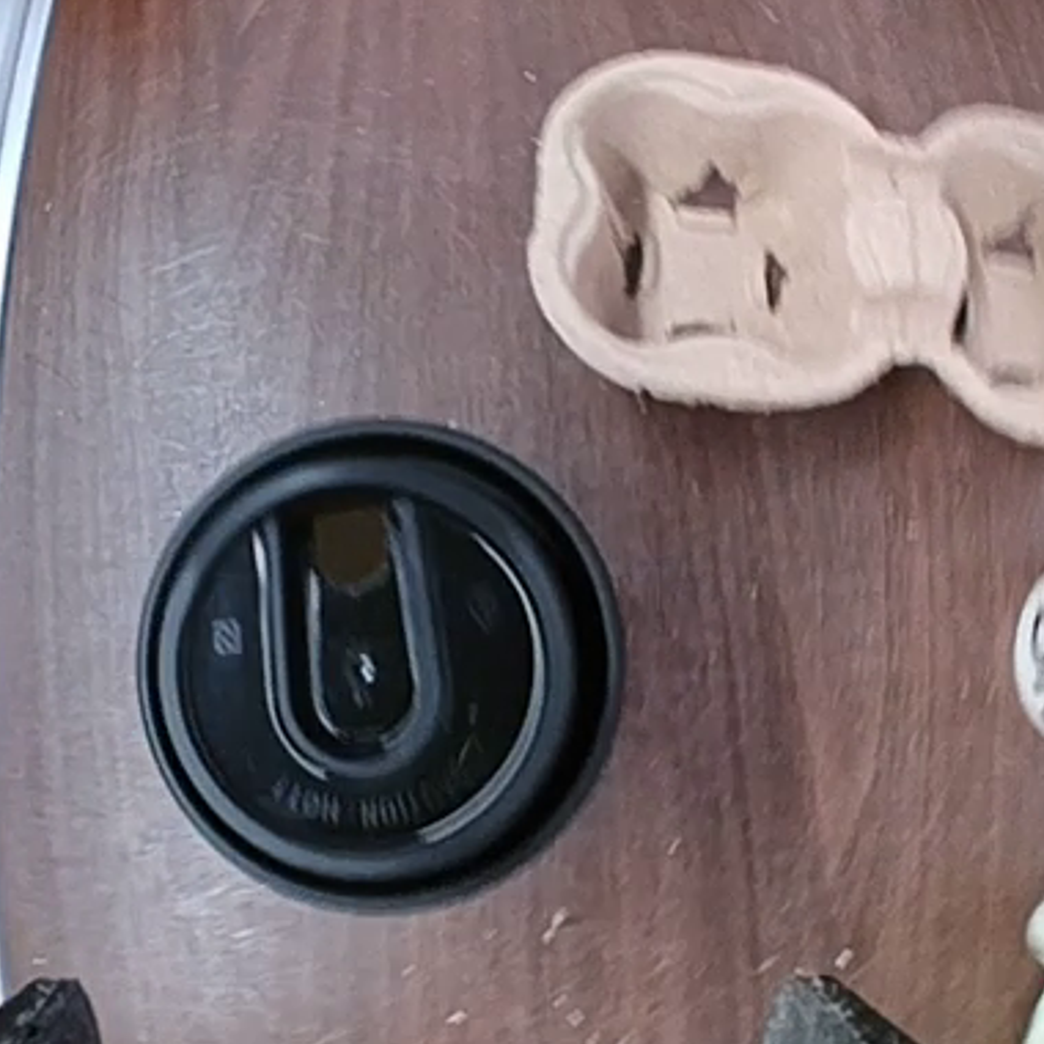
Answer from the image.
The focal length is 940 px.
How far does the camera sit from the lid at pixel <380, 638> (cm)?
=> 15.2 centimeters.
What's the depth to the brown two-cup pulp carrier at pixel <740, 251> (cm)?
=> 27.3 centimeters.
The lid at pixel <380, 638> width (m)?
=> 0.083 meters.
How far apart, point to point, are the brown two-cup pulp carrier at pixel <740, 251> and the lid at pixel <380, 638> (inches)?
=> 7.7 inches.
